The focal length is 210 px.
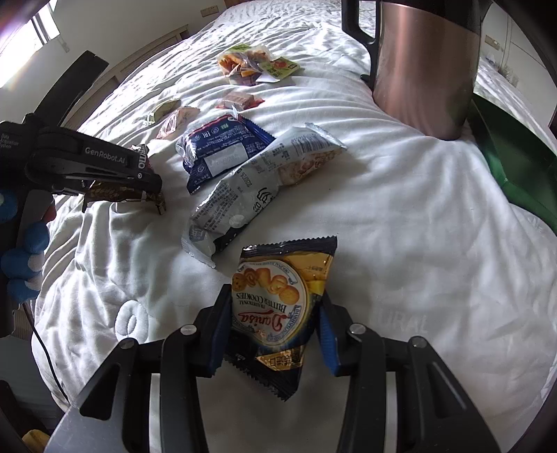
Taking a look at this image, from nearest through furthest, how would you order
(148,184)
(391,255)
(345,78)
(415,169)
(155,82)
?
(391,255), (415,169), (148,184), (345,78), (155,82)

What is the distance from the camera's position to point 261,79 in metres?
0.25

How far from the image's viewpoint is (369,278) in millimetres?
123

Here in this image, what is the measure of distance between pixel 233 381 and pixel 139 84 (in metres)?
0.74

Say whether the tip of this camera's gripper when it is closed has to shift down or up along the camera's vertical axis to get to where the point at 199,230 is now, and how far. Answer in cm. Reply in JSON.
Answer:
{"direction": "up", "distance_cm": 3.8}

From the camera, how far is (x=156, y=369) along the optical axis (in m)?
0.06

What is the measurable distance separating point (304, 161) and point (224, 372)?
15.8cm

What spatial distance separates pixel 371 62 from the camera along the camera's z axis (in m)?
0.21

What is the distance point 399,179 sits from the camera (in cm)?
14.6

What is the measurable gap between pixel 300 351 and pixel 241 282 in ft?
0.15

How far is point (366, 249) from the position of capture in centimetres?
13.0

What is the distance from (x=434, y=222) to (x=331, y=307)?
0.11m

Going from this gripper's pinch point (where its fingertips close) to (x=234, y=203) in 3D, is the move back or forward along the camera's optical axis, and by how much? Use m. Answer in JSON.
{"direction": "forward", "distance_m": 0.022}

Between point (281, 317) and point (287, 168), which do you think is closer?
point (281, 317)

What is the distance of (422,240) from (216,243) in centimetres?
15.0

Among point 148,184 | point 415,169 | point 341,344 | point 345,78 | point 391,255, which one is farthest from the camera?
point 345,78

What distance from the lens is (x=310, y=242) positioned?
0.11 meters

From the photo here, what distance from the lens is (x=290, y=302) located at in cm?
10.1

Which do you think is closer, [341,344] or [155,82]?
[341,344]

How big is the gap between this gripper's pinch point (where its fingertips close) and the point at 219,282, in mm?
40

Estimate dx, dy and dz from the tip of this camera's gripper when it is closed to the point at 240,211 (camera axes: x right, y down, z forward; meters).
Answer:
(-0.024, -0.052, 0.027)

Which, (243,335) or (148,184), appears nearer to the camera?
(243,335)

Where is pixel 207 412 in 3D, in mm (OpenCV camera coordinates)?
(-42, 118, 100)

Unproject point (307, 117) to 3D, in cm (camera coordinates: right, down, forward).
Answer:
(3.7, -12.0, 19.8)

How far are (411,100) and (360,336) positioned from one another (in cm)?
25.9

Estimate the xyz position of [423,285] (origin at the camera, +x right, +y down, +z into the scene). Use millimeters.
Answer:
(100, 34, 112)

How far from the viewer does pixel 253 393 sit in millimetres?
105
